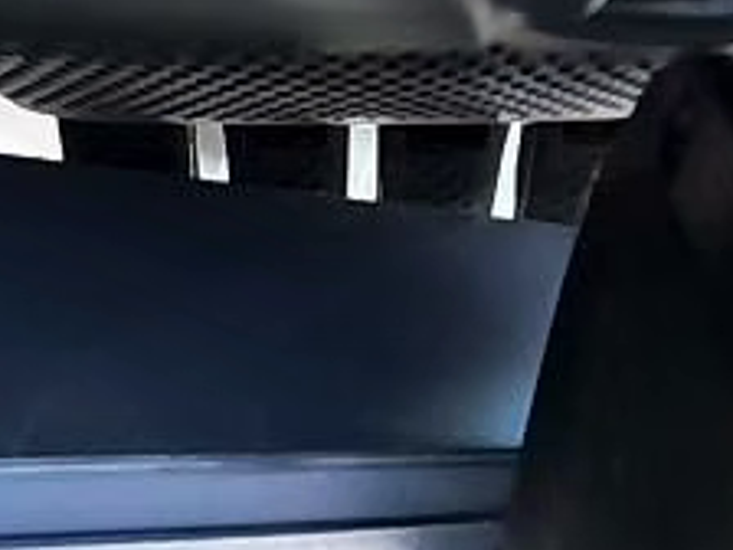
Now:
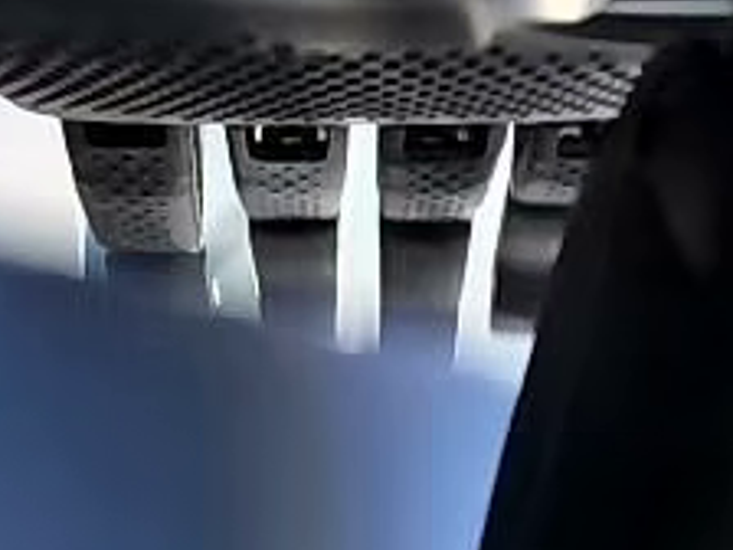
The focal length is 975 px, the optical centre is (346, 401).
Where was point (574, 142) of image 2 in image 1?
on the gripper
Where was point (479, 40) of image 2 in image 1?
on the gripper
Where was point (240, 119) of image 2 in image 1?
on the gripper
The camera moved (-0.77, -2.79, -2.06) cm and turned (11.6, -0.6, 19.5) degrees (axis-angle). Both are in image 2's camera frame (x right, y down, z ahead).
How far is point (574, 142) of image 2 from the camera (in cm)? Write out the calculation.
Match in image 1: it moves with the camera, so can't triangulate
Depth by eye ≈ 10.5 cm
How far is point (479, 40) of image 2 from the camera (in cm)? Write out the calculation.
Match in image 1: it moves with the camera, so can't triangulate
Depth by eye ≈ 5.6 cm
